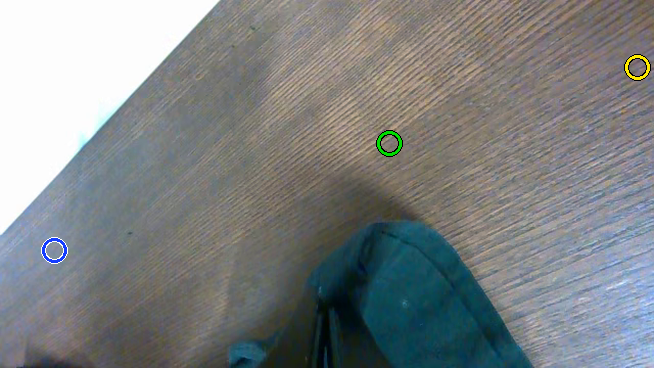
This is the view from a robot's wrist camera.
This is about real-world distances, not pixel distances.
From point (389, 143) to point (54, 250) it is 12.3 inches.
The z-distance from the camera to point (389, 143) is 6.8 inches.
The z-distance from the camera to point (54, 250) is 11.6 inches.
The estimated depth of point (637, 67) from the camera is 5.2 inches.
